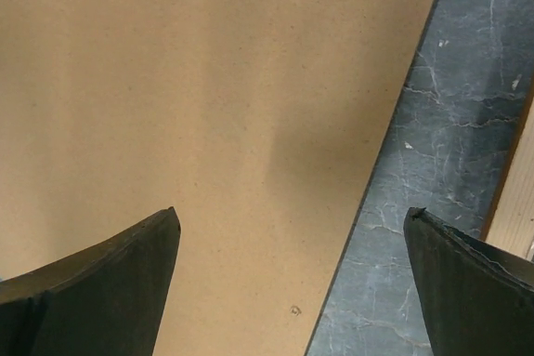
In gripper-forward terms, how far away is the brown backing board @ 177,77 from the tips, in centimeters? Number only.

8.8

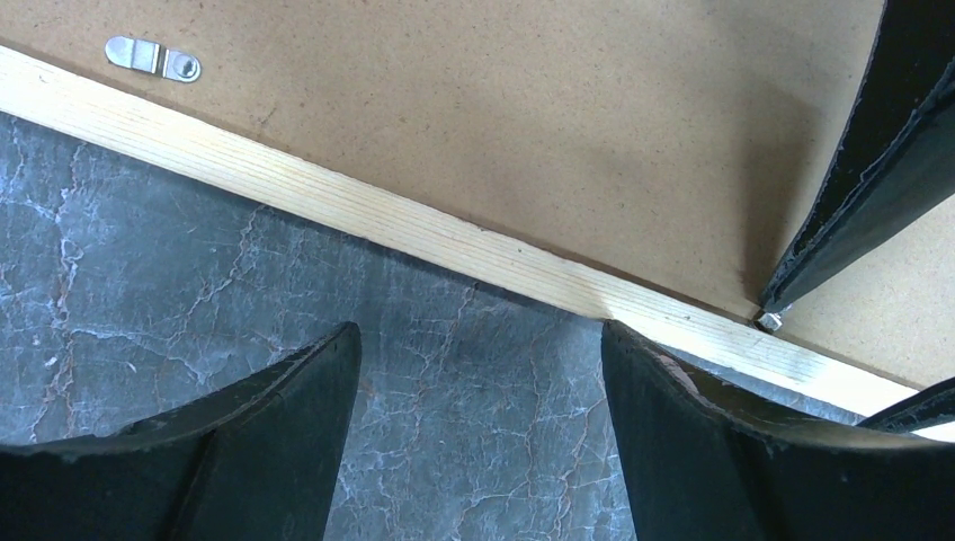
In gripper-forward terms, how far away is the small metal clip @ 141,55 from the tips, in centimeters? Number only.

4.4

